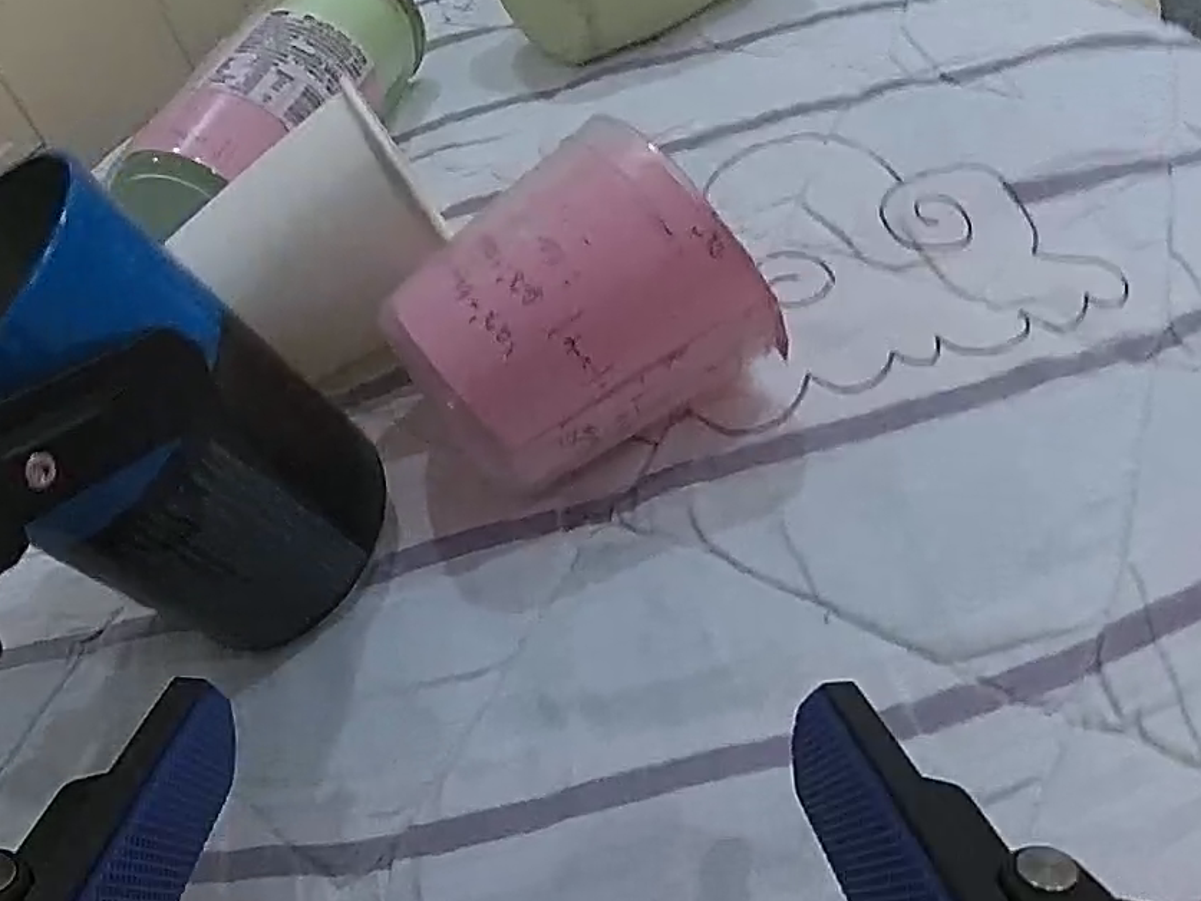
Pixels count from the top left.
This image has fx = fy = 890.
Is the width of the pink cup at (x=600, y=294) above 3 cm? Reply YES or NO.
YES
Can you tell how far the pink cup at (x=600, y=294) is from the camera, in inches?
roughly 6.6 in
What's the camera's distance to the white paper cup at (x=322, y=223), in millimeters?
roughly 204 mm
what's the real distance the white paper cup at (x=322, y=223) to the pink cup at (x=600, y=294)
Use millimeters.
roughly 77 mm
